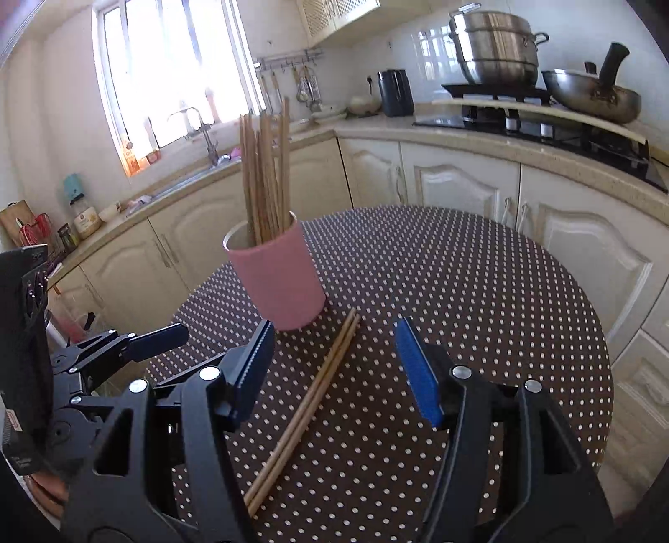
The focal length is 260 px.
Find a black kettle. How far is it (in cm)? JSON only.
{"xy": [393, 82], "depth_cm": 86.9}
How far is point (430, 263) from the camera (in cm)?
30.1
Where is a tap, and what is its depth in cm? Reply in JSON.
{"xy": [212, 153], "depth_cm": 112.6}
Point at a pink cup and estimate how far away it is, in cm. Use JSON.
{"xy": [277, 272], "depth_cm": 22.5}
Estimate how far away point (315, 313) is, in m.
0.27
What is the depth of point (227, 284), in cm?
36.4
